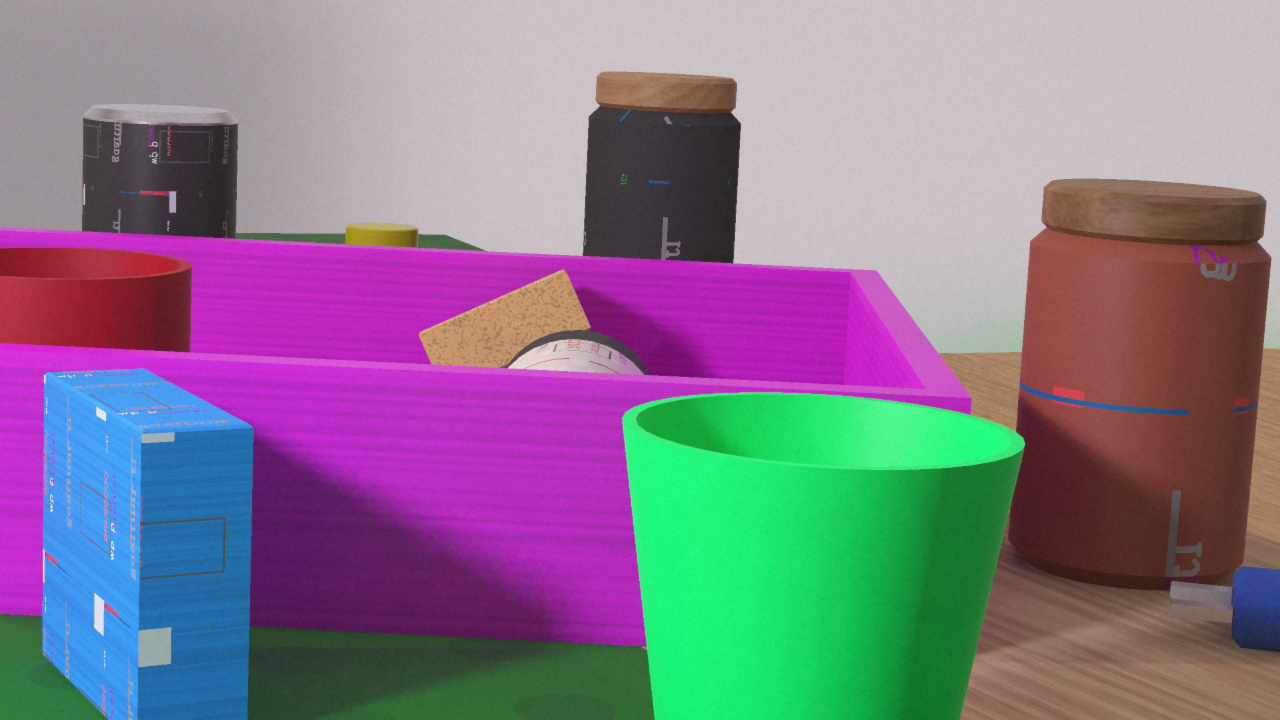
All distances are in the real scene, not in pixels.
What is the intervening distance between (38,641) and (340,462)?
0.094m

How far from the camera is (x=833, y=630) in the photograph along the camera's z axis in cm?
47.0

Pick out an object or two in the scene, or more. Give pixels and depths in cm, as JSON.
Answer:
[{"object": "jar", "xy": [1140, 382], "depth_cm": 70.9}]

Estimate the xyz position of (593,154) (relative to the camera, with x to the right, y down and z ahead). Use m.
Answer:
(-0.021, -0.092, 1.011)

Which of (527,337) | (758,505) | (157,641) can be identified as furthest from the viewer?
(527,337)

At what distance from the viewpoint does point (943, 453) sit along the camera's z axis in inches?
20.85

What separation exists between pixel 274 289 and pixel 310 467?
0.968 ft

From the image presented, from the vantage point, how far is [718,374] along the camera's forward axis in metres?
0.915

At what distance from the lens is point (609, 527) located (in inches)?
24.78

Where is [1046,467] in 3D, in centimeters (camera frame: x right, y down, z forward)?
(13.1, 3.5, 73.0)

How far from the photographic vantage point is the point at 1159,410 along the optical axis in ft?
2.328

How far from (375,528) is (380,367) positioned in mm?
45

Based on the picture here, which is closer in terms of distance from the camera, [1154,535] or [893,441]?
[893,441]

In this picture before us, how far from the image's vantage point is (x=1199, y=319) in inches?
27.80

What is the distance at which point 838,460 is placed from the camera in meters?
0.543

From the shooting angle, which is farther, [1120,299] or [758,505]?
[1120,299]

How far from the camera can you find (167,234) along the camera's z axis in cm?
96.3

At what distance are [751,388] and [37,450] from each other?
0.199m
